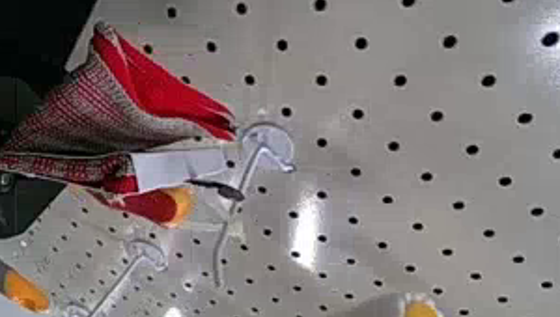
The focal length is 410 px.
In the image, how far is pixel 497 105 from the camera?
0.223 metres

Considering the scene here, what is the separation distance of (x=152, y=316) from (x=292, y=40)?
347 millimetres

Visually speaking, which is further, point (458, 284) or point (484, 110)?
point (458, 284)

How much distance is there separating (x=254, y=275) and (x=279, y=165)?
12.7 centimetres

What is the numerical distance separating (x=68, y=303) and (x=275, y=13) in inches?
17.12

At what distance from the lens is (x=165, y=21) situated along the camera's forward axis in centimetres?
23.1

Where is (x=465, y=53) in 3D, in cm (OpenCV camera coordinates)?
(9.1, -5.3, 21.1)

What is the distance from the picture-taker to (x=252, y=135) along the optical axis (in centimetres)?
26.1

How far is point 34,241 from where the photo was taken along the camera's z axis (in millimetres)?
401

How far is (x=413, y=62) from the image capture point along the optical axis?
8.58 inches

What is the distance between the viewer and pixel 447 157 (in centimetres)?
24.6

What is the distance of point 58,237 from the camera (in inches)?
15.21

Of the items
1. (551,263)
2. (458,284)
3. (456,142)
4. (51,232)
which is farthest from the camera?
(51,232)

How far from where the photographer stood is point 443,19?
0.203 m

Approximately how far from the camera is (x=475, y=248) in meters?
0.282

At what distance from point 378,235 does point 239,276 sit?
0.429 feet

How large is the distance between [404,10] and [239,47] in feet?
0.289

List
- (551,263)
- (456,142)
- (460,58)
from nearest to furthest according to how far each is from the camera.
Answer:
(460,58), (456,142), (551,263)

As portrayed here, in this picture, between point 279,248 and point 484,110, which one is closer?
point 484,110

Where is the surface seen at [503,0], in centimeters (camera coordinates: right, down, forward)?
(10.1, -7.2, 19.6)

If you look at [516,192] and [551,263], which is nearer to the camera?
[516,192]

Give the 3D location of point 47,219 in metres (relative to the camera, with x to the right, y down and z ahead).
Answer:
(-0.227, 0.060, 0.371)

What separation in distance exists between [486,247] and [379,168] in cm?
9.1
